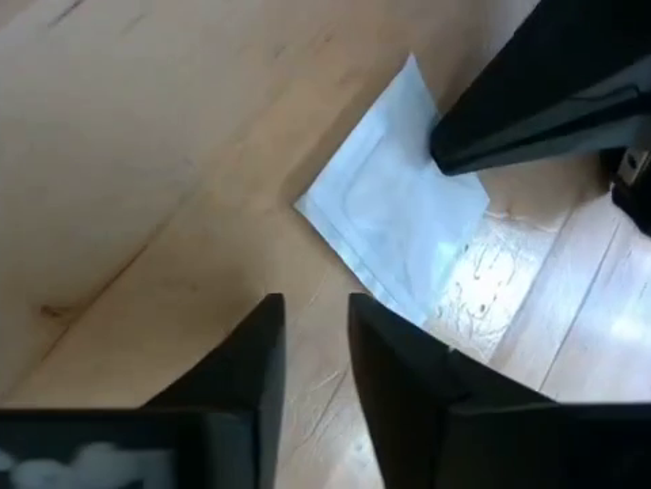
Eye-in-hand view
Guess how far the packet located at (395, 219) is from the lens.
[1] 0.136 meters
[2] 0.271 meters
[1] 0.136 meters

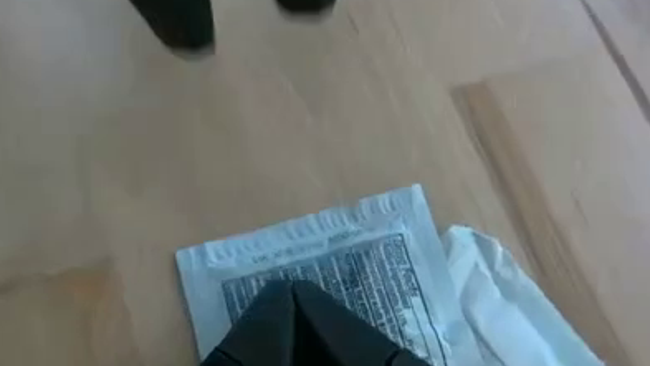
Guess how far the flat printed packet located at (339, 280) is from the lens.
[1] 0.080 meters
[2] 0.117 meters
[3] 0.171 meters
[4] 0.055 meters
[2] 0.117 meters

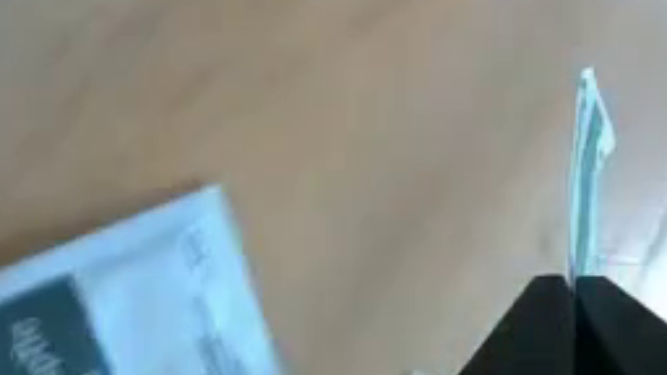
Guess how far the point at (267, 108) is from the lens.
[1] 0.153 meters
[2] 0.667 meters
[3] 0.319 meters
[1] 0.153 meters

